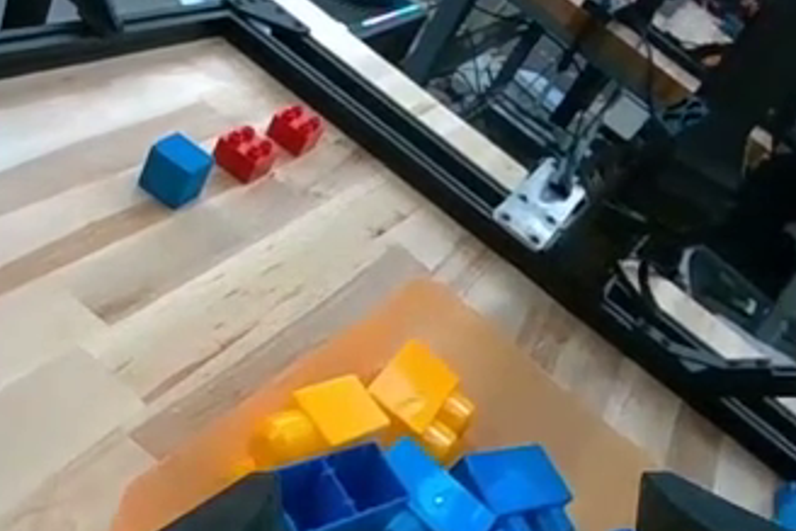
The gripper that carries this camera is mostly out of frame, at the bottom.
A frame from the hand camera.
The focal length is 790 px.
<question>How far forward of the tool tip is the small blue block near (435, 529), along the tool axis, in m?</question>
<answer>About 0.231 metres.</answer>
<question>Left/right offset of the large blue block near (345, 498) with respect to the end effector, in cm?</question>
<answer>3.1 centimetres left.</answer>
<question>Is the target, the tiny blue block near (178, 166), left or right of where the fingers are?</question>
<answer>Left.</answer>
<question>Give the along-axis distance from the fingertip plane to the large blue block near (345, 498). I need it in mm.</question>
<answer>About 192 millimetres.</answer>
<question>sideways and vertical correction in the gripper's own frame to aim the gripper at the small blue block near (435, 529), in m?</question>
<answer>0.008 metres right; 0.141 metres down.</answer>
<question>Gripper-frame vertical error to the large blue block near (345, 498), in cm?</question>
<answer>10.3 centimetres down.</answer>
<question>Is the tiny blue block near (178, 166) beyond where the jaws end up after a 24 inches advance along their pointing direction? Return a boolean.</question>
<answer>False</answer>
